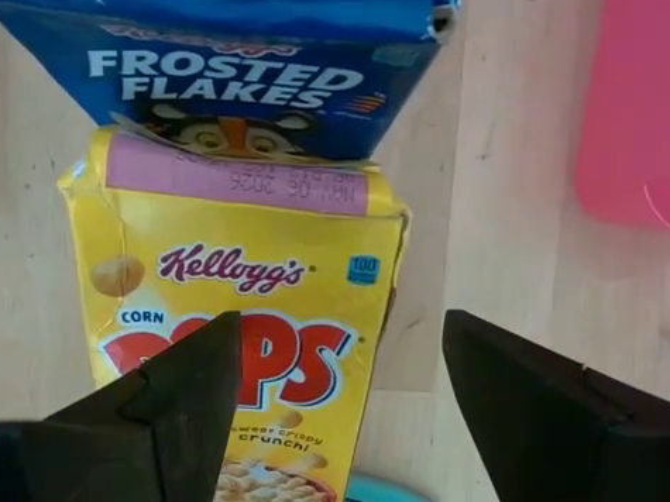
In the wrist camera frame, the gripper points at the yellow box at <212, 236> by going up.
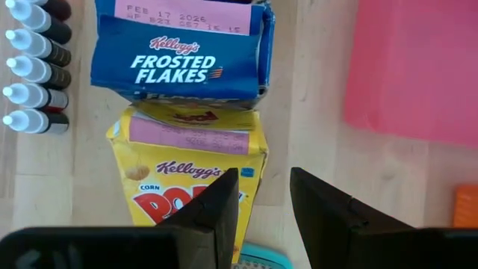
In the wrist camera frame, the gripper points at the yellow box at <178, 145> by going up.
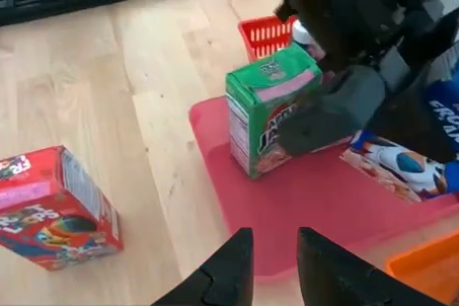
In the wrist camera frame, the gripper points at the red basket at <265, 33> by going up.
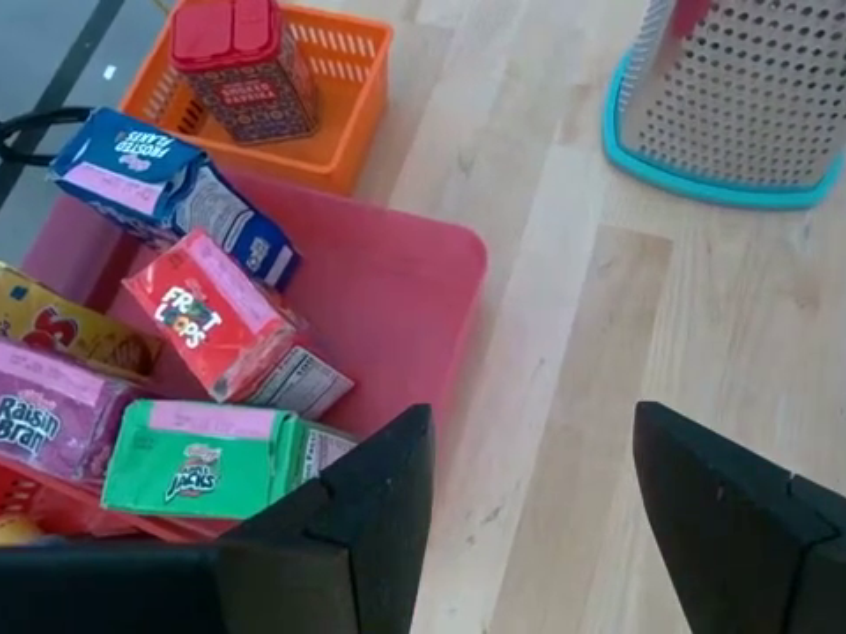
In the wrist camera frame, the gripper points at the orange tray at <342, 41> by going up.
